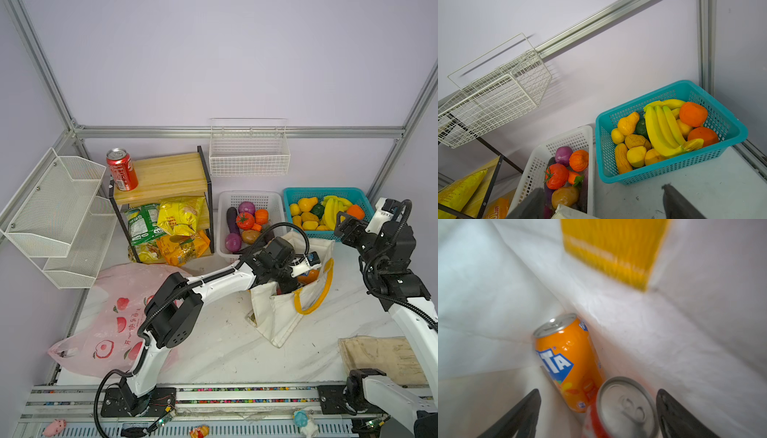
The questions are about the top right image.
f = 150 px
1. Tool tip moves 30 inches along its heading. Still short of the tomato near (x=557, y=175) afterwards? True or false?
False.
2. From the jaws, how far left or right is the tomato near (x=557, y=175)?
5.4 inches left.
